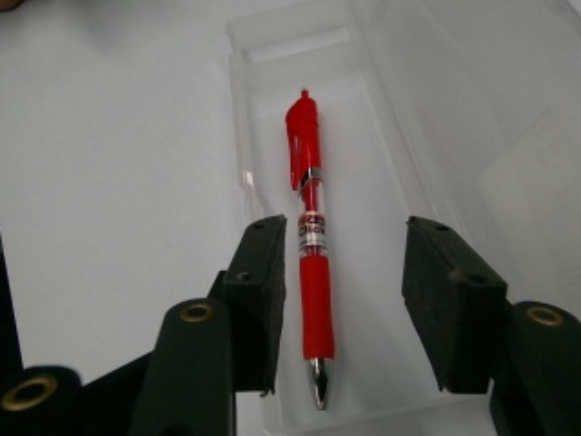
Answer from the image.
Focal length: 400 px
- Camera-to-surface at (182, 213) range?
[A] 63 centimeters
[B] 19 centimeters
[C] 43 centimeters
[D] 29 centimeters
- [B]
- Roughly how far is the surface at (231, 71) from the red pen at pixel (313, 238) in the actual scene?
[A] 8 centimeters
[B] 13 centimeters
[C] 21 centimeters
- [B]
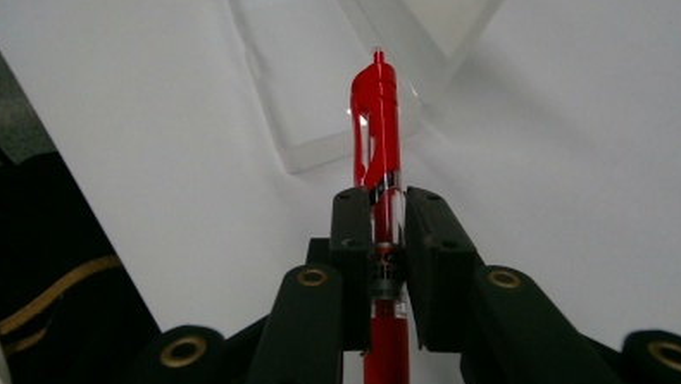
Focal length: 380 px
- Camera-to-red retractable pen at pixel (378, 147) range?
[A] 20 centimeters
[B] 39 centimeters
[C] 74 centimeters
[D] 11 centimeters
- [D]
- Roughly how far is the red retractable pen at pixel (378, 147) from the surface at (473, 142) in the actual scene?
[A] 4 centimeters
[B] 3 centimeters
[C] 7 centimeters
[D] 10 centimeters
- [D]
